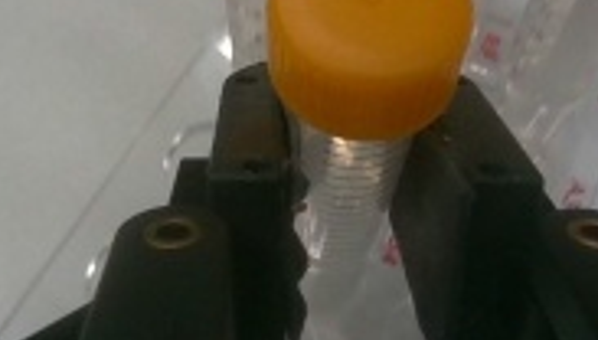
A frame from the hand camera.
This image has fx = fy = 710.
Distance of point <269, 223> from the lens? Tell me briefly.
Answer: From the lens, point <269, 223> is about 0.076 metres away.
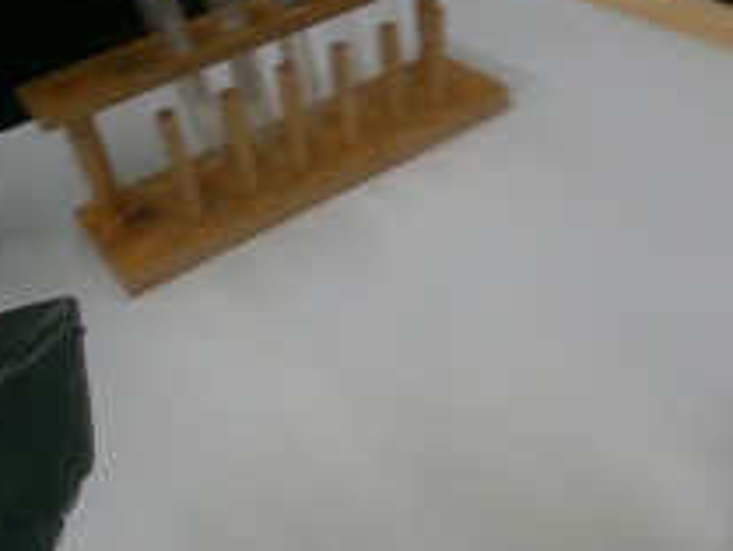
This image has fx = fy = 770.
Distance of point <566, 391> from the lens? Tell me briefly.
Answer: From the lens, point <566, 391> is about 0.288 metres away.
